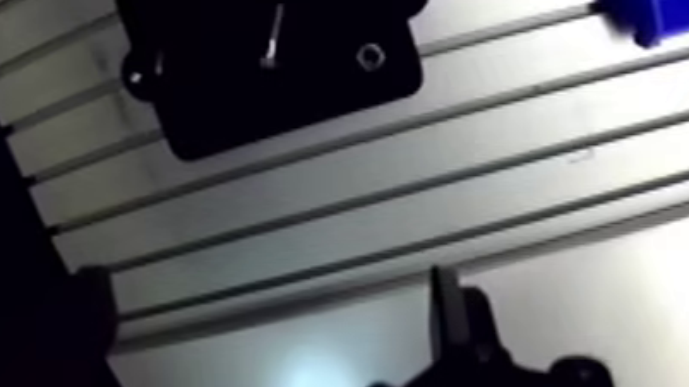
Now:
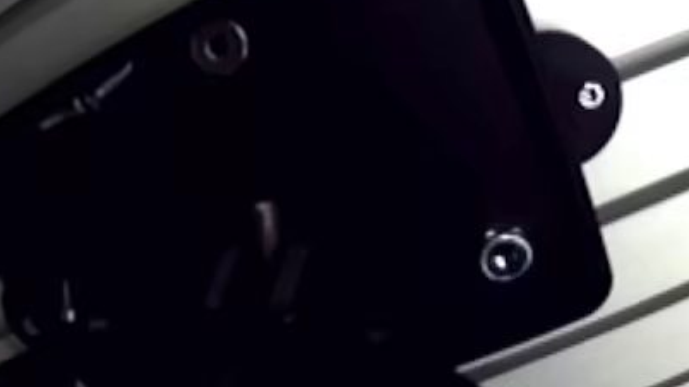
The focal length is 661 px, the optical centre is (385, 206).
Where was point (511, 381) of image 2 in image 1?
[377, 145]
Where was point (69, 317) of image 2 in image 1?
[158, 71]
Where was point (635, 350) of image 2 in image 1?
[449, 139]
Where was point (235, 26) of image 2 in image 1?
out of view
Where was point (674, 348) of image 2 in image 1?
[473, 143]
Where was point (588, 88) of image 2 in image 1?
out of view
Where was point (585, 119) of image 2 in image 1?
out of view
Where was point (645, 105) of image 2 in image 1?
out of view
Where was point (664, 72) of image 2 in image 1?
out of view
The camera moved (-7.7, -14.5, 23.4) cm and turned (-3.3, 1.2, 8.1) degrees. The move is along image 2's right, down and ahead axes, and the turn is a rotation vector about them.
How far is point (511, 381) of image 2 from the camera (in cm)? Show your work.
In image 1: (377, 145)
Lens distortion: too large to triangulate
Estimated depth ~ 26.2 cm
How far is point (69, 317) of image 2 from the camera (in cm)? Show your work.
In image 1: (158, 71)
Lens distortion: too large to triangulate
Estimated depth ~ 22.6 cm
